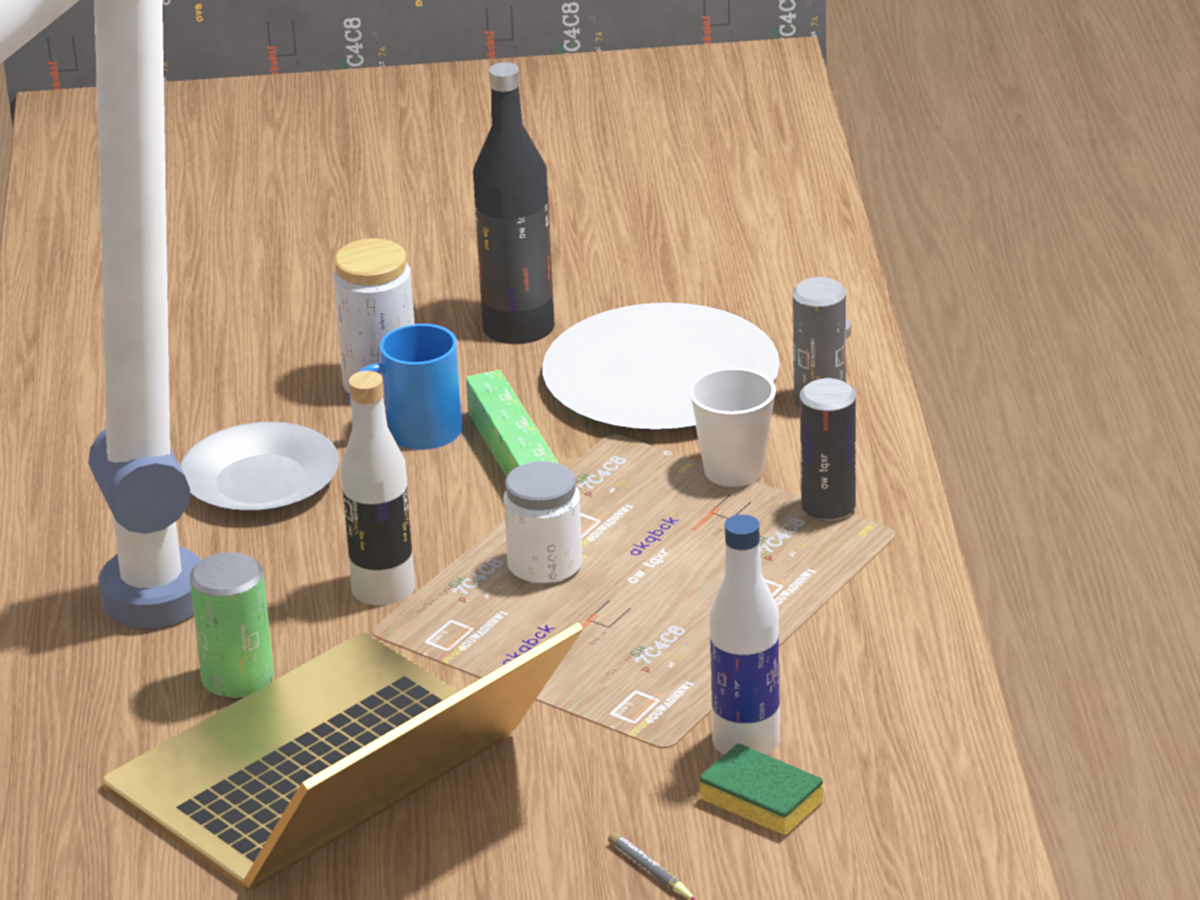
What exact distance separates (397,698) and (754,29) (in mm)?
1343

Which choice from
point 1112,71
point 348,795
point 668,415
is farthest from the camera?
point 1112,71

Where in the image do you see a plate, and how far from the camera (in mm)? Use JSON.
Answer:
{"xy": [650, 361], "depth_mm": 3877}

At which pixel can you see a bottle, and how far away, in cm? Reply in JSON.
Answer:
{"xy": [744, 647], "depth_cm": 326.0}

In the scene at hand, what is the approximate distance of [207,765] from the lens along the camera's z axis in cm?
333.0

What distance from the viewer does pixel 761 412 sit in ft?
11.93

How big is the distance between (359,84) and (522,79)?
19.1cm

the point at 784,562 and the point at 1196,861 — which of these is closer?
the point at 784,562

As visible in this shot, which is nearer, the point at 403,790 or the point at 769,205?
the point at 403,790

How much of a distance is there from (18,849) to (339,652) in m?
0.37

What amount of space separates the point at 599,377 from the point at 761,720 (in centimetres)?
64.6

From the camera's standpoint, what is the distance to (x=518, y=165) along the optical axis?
12.536ft

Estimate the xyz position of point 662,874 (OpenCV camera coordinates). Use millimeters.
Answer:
(53, 358, 3184)

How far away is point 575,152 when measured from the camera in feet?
14.00

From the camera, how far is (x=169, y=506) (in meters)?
3.47

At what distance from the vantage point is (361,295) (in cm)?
376.6

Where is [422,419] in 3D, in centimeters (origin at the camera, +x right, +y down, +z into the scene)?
(-17.6, -3.0, 374.4)

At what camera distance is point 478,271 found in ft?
13.30

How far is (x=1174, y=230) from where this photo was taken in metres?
5.38
